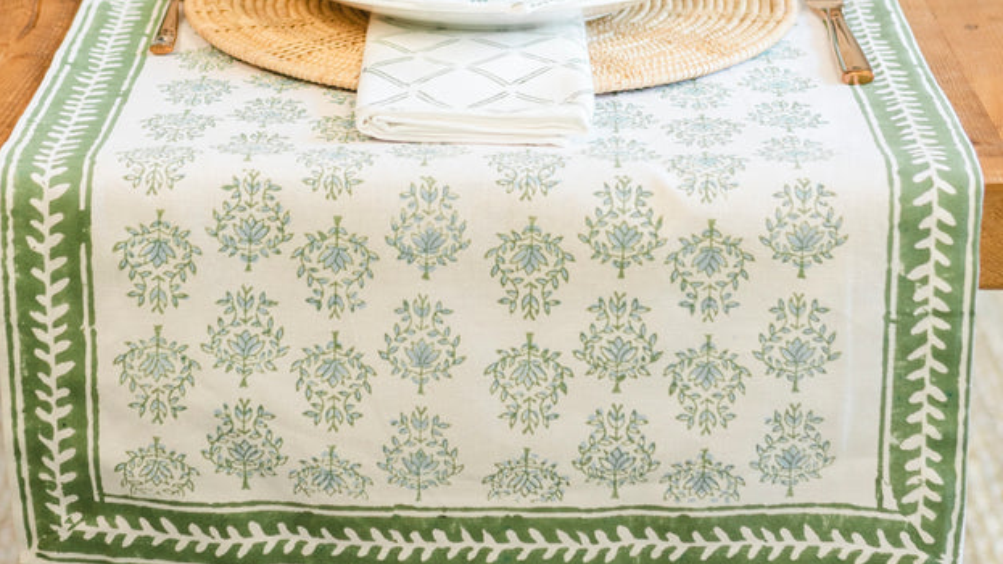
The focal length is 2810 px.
Q1. Length of the woven round placemat near (614, 37) (longest side)?
A1. 0.36 m

